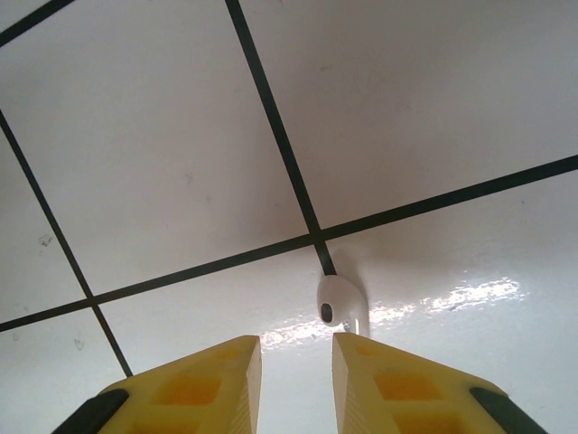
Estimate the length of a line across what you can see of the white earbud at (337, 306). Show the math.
Actual span ≈ 1.7 cm
Edges: (317, 306), (368, 306)
Span in pixels = 368 - 317 = 51 px
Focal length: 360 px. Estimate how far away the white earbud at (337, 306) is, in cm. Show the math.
Distance = focal length * actual span / span in pixels = 360 * 1.7 / 51 = 12.0 cm
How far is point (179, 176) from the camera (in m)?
0.123
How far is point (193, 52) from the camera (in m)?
0.110
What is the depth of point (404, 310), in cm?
11.7
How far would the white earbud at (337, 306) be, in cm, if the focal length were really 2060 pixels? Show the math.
Distance = focal length * actual span / span in pixels = 2060 * 1.7 / 51 = 68.7 cm
